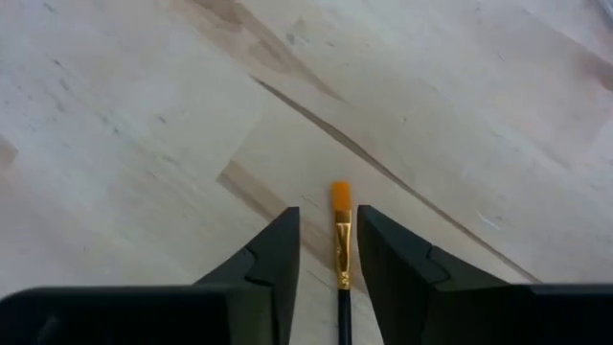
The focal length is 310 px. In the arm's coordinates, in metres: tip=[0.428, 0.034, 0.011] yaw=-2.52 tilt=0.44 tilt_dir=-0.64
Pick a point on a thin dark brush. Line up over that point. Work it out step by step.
Thin dark brush: pixel (341, 239)
Going straight down, the gripper lands at: (338, 218)
Offset right in the picture: about 0.001 m
Offset up in the picture: about -0.008 m
Picture right, in the arm's axes = (cos(yaw), sin(yaw)) = (cos(-2.52), sin(-2.52)) = (-0.813, -0.582)
Picture up, in the arm's axes = (-sin(yaw), cos(yaw)) = (0.582, -0.813)
Move = offset right * picture right + offset up * picture up = 0.001 * (-0.813, -0.582) + (-0.008) * (0.582, -0.813) = (-0.005, 0.006) m
Target = tip + move = (0.428, 0.034) + (-0.005, 0.006) = (0.423, 0.040) m
Length of the move = sqrt((-0.005)^2 + 0.006^2) = 0.008 m
Lined up already (within 0.02 m)? 0.008 < 0.02, so yes
